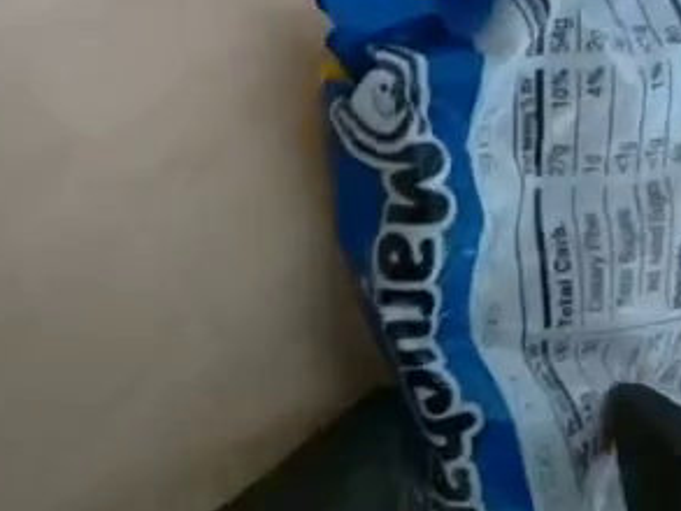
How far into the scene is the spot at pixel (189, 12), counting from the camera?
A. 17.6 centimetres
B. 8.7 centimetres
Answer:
B. 8.7 centimetres
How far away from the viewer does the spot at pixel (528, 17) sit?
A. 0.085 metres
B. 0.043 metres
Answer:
A. 0.085 metres
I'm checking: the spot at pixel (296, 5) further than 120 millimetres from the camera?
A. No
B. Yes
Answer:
A. No
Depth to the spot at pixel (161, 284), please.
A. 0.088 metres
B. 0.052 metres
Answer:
A. 0.088 metres
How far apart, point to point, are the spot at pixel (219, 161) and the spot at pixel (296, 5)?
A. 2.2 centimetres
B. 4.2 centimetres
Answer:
A. 2.2 centimetres
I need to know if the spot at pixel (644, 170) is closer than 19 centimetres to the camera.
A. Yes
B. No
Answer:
A. Yes
